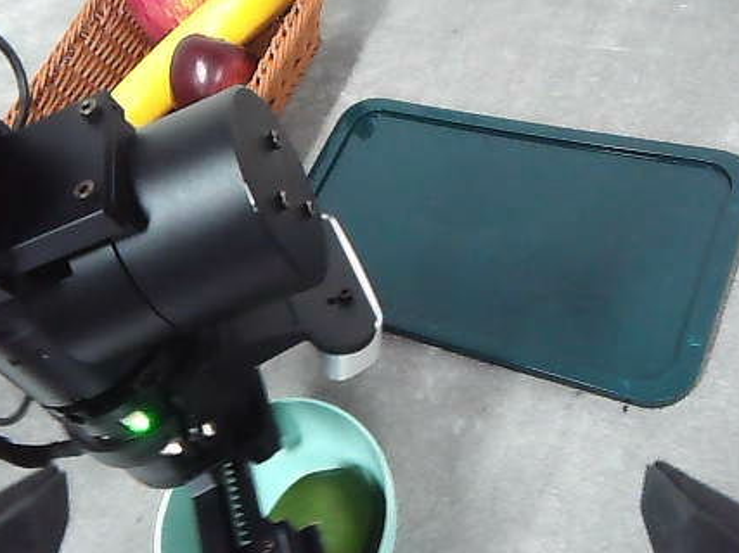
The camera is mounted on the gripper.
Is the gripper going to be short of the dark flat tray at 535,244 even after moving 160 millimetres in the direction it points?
Yes

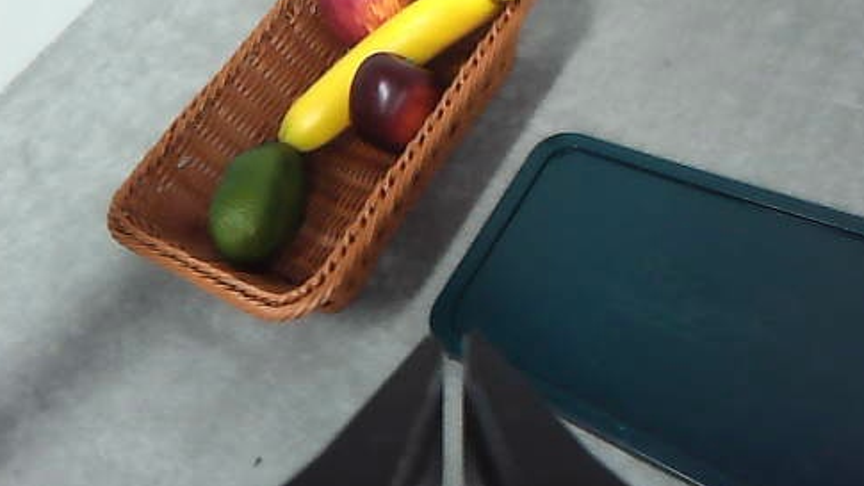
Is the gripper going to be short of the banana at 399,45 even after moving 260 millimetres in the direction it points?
Yes

